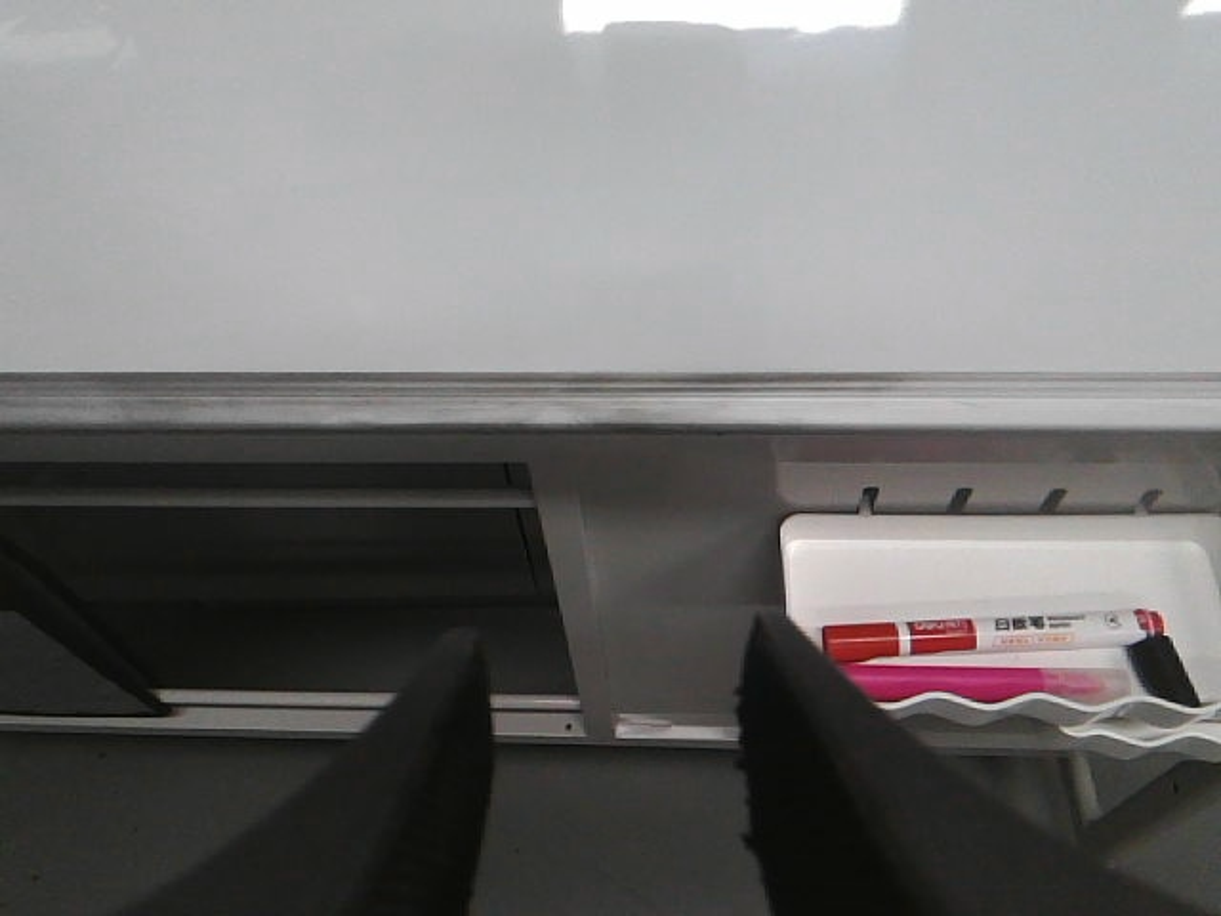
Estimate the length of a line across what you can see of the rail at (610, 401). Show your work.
Physical span ≈ 1.6 cm
Endpoints: (610, 378), (610, 426)
Span in pixels = 426 - 378 = 48 px
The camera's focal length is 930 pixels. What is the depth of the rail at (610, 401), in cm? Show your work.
Depth = focal length · physical span / span in pixels = 930 · 1.6 / 48 = 31.0 cm
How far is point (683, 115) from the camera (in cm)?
27.1
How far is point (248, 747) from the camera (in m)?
1.096
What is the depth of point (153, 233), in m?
0.297
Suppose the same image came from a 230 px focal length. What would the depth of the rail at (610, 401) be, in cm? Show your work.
Depth = focal length · physical span / span in pixels = 230 · 1.6 / 48 = 7.7 cm
